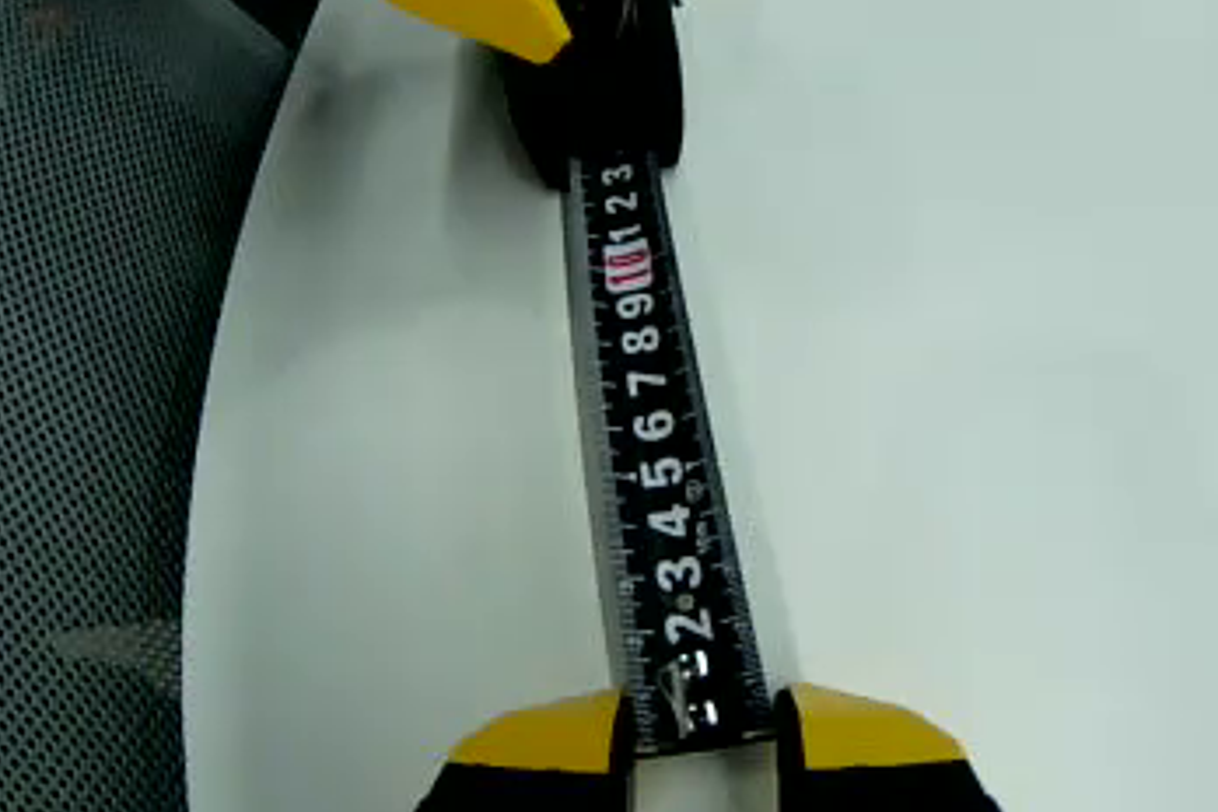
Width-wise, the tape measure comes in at 2.5 centimeters.
